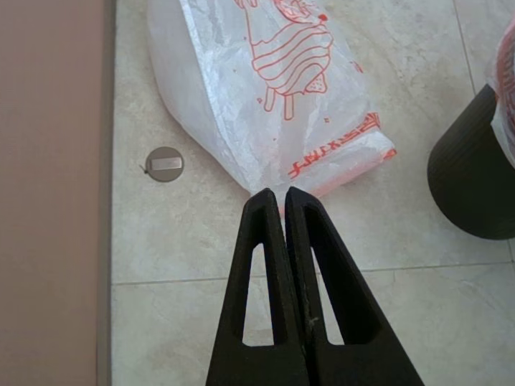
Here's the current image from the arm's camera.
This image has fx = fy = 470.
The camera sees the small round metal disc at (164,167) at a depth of 725 mm.
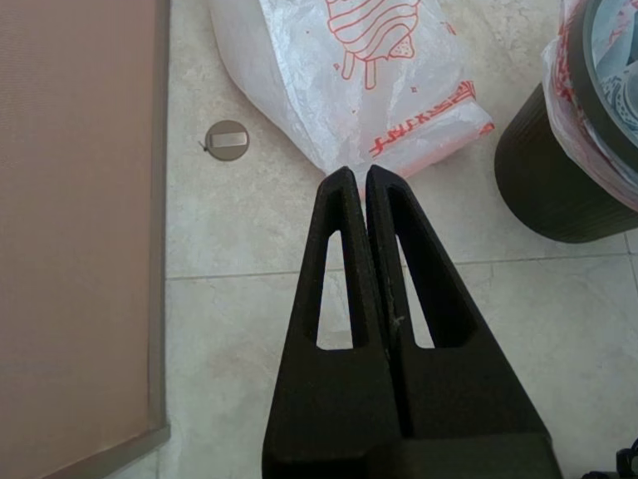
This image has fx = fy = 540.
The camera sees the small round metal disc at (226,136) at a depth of 731 mm.
